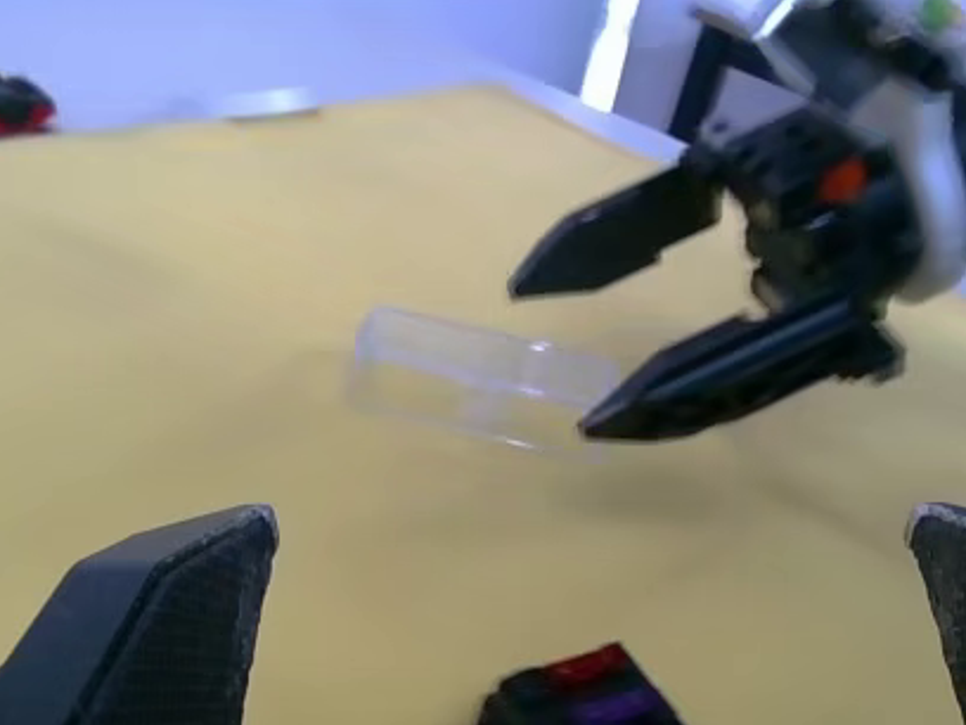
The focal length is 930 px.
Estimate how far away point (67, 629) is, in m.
0.068
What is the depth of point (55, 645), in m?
0.066
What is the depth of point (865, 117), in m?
0.263
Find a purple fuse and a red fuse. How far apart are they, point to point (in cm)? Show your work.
Purple fuse: at (609, 711), depth: about 20.2 cm
Red fuse: at (578, 671), depth: about 21.1 cm
Difference in the image plane: about 0.9 cm
Depth difference = 21.1 - 20.2 = 0.9 cm
Total distance = sqrt(difference in the image plane^2 + depth difference^2) = sqrt(0.9^2 + 0.9^2) = 1.3 cm
